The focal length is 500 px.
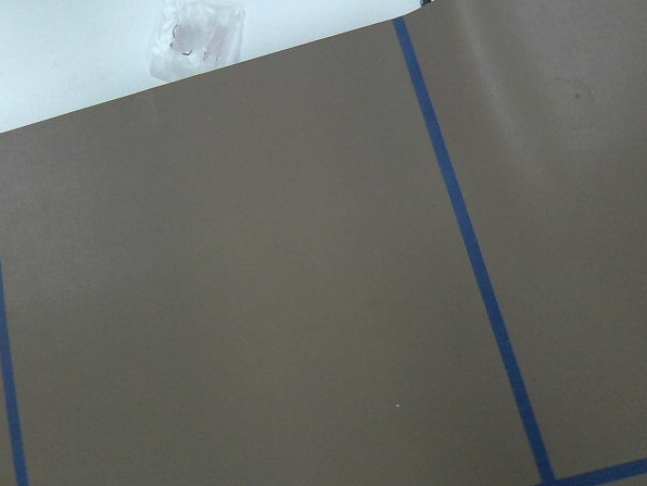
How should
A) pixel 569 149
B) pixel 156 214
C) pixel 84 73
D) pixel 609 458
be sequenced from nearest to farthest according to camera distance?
pixel 609 458 → pixel 569 149 → pixel 156 214 → pixel 84 73

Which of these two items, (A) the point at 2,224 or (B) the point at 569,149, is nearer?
(B) the point at 569,149

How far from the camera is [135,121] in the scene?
1.507 ft

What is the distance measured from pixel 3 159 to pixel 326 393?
1.195 feet

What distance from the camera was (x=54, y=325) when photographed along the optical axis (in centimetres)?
43.3

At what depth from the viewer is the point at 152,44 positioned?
585mm

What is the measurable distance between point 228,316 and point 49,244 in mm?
178

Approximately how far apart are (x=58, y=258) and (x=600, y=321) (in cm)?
45.2

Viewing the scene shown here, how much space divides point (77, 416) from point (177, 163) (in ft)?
0.750

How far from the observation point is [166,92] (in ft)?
1.510

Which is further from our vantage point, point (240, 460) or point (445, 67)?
point (445, 67)

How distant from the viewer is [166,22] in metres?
0.590

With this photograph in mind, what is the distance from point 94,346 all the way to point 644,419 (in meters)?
0.435

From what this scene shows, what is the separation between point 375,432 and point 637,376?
0.201 metres

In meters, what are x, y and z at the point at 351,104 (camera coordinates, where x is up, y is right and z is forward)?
(0.120, 0.024, 0.437)

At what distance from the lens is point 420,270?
1.332 ft

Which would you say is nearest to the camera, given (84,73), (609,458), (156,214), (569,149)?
(609,458)

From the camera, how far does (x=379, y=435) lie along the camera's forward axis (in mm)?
387

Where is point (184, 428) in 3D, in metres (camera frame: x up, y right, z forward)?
(-0.149, -0.112, 0.405)

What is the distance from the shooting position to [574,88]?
1.372ft

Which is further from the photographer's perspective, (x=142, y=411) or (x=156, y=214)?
(x=156, y=214)

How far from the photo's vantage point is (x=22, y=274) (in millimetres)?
445

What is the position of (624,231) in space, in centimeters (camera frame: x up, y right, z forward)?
(0.9, 23.6, 39.3)
